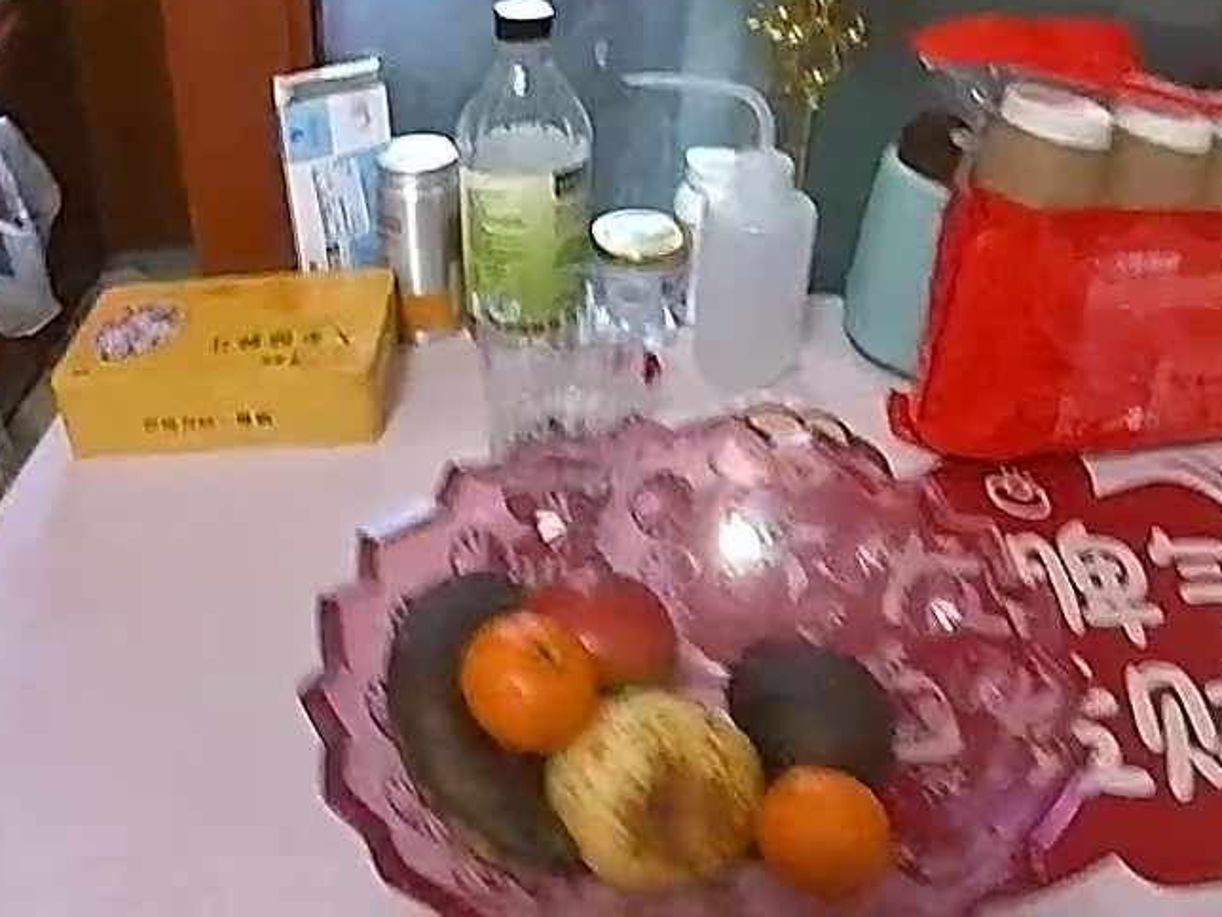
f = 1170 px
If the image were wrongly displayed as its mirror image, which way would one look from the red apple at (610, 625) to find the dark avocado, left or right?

Left.

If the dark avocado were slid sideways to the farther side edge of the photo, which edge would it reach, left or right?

Left.

